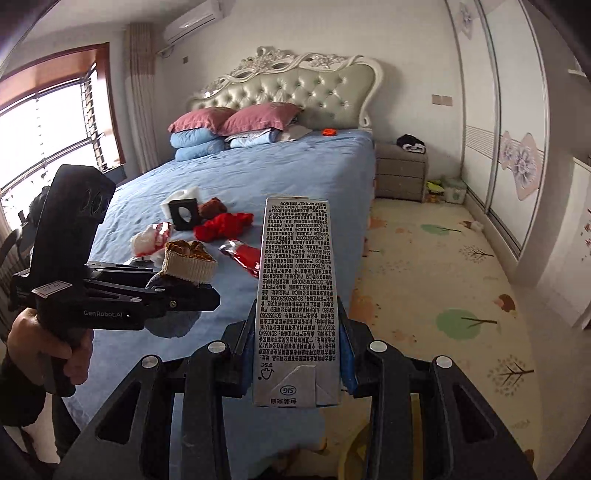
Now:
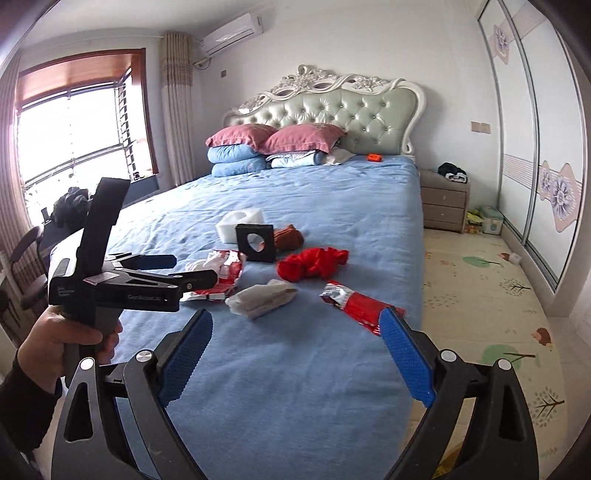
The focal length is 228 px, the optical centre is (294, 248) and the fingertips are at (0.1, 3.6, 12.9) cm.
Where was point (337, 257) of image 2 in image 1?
[243, 220]
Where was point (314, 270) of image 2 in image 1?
[222, 231]
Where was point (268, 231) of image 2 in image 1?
[193, 204]
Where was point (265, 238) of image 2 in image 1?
[191, 210]
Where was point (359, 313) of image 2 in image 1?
[243, 260]
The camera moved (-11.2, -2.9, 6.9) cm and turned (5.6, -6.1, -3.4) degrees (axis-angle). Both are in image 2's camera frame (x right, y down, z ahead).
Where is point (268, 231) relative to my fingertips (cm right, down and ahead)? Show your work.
Same point in image 1: (193, 204)
Lens distortion: too large to triangulate
Depth by eye ≈ 37.8 cm
Right of the camera = (x - centre x) · depth / focal length = (268 - 294) · 37.8 / 228 = -4.3 cm
Down from the camera = (y - centre y) · depth / focal length = (231 - 248) · 37.8 / 228 = -2.8 cm
Offset = (right, down, depth) - fingertips = (-4.3, -2.8, 37.8) - (0.1, 3.6, 12.9) = (-4.4, -6.4, 24.9) cm
Between the fingers? no
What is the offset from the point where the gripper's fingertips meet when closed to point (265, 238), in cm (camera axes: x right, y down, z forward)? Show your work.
Same point in image 1: (191, 210)
Lens distortion: too large to triangulate
Depth by eye ≈ 38.4 cm
Right of the camera = (x - centre x) · depth / focal length = (265 - 294) · 38.4 / 228 = -4.9 cm
Down from the camera = (y - centre y) · depth / focal length = (238 - 248) · 38.4 / 228 = -1.7 cm
Offset = (right, down, depth) - fingertips = (-4.9, -1.7, 38.4) - (0.1, 3.6, 12.9) = (-5.0, -5.3, 25.5) cm
Between the fingers? no
